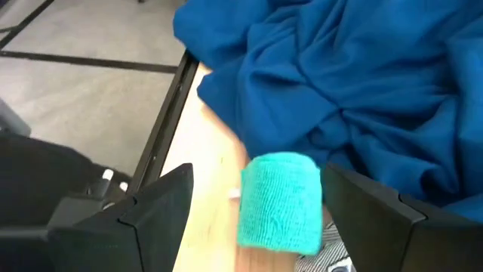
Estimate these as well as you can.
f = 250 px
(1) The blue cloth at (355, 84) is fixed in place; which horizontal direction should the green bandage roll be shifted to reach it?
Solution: Right.
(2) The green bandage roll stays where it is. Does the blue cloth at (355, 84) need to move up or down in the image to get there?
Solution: Down.
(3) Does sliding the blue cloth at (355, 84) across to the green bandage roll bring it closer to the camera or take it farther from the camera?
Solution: Closer.
